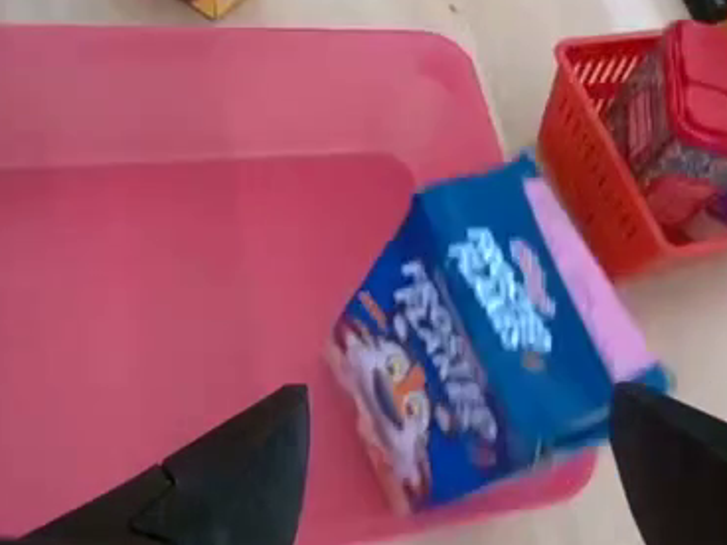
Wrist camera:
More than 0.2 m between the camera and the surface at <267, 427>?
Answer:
no
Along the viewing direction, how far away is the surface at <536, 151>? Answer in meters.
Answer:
0.334
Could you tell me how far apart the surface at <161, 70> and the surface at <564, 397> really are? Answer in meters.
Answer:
0.193
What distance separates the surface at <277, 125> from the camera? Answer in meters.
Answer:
0.288
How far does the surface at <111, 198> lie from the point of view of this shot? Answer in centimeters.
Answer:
27.6
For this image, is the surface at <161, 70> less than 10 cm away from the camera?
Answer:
no
